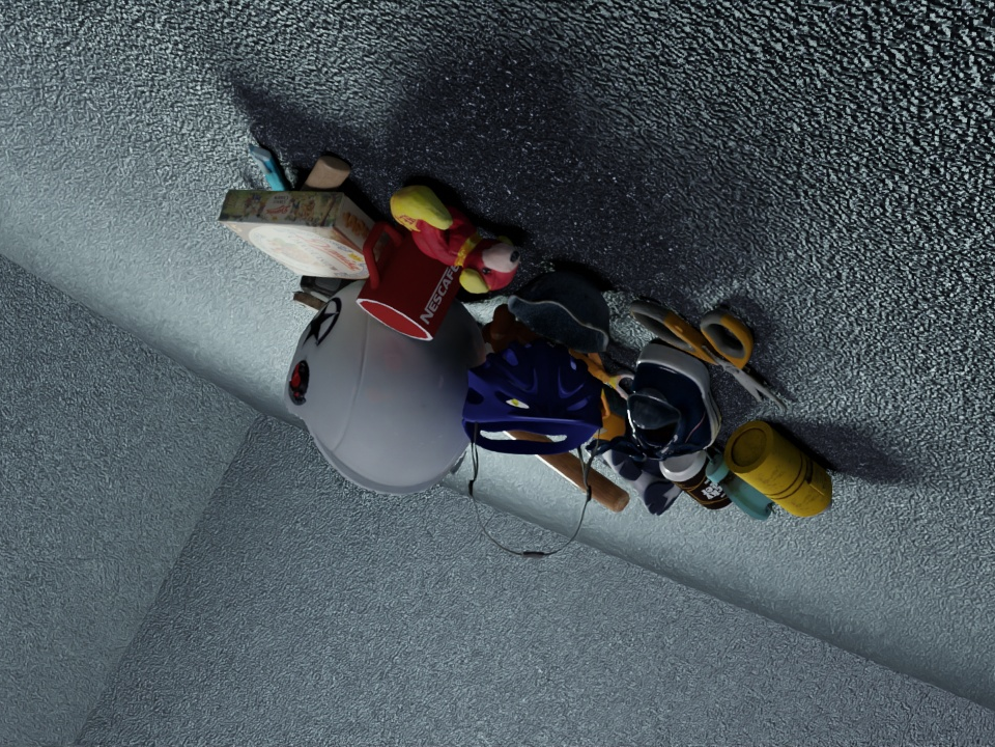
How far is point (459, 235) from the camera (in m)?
0.870
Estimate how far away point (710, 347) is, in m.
0.945
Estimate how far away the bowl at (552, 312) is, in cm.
93.8
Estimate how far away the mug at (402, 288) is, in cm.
99.4
